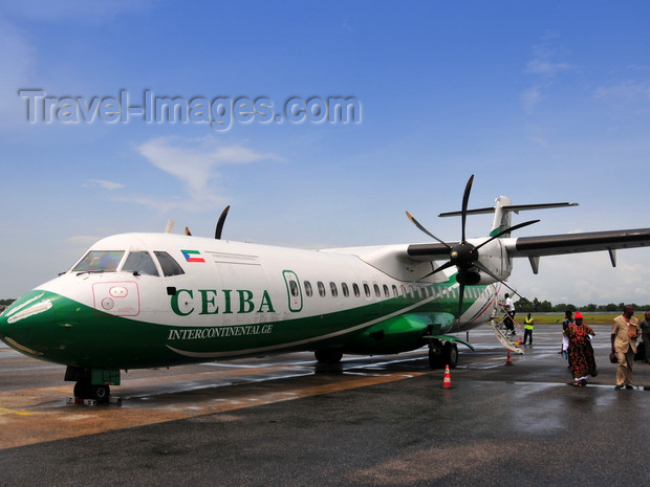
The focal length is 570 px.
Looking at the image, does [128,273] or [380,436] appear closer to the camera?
[380,436]

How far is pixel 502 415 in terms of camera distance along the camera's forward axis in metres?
9.19

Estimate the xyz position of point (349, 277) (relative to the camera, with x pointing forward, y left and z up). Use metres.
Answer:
(15.46, -0.67, -0.91)

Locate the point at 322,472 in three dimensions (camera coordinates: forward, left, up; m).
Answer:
(6.04, 0.03, -2.43)

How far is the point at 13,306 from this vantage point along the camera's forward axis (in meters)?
9.27

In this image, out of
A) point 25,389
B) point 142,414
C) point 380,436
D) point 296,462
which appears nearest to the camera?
point 296,462

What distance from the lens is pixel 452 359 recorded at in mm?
16952

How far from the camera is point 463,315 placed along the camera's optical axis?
67.2 ft

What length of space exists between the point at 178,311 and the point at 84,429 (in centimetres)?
264

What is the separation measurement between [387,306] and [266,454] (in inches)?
396

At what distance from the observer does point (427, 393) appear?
11741 mm

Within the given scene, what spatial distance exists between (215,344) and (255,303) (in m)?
1.25

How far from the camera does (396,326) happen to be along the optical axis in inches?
647

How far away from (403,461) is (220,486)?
82.8 inches

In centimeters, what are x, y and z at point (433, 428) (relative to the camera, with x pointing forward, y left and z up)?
(818, -155, -266)

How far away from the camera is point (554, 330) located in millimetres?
42936

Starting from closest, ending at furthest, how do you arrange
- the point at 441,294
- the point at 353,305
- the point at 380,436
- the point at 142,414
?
the point at 380,436 → the point at 142,414 → the point at 353,305 → the point at 441,294

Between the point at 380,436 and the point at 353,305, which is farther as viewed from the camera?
the point at 353,305

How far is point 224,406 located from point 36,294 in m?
3.72

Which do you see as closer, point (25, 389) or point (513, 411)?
point (513, 411)

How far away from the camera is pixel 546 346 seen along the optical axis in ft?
87.6

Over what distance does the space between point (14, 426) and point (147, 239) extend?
3.82 metres

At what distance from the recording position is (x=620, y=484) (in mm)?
5570
